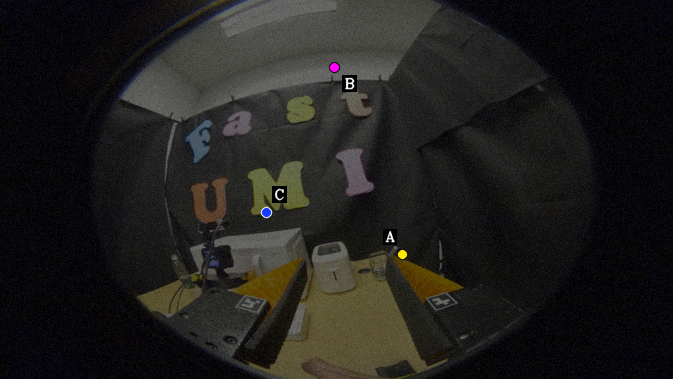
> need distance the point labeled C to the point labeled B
About 159.4 centimeters.
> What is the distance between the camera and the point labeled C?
Estimated at 90.3 centimeters.
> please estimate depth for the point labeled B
It's about 119.1 centimeters away.
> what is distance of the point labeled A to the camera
86.4 centimeters.
